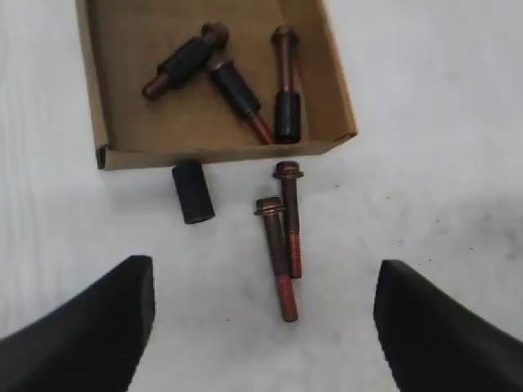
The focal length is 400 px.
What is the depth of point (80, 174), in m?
0.23
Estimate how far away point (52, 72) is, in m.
0.24
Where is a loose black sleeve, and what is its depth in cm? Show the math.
Location: (194, 192)
Edges: (178, 195), (208, 187)
Size in the image = sqrt((208 - 178)^2 + (195 - 187)^2) = 31 px
Real size: about 1.8 cm
Depth = focal length * real size / size in the image = 400 * 1.8 / 31 = 23.2 cm
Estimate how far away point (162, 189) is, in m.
0.24
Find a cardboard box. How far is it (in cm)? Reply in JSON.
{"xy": [221, 152], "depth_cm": 22.7}
